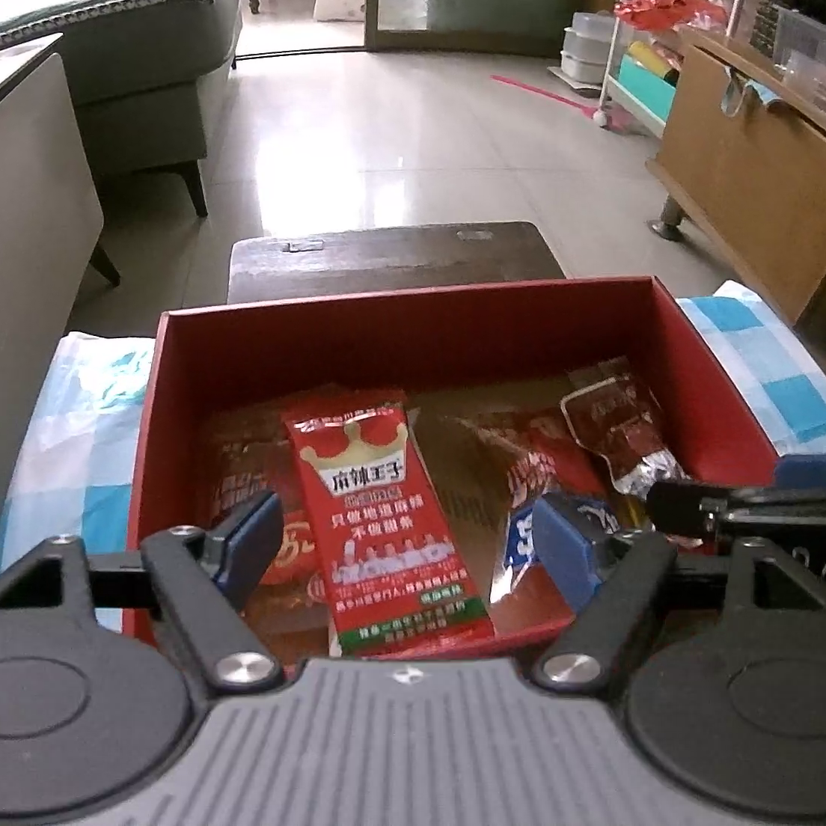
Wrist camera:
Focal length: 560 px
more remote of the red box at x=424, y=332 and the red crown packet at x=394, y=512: red box
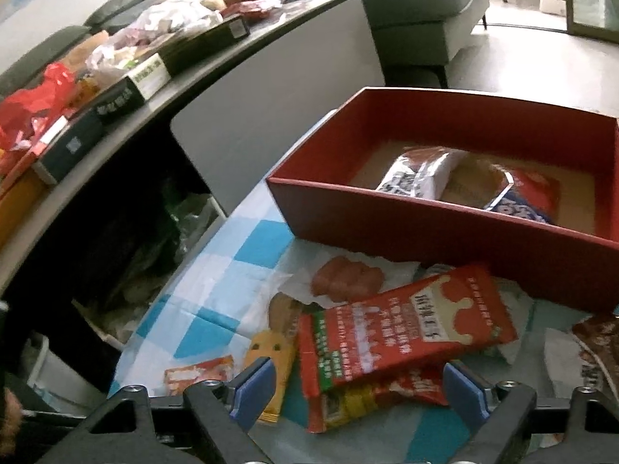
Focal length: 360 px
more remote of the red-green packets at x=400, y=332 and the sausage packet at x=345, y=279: sausage packet
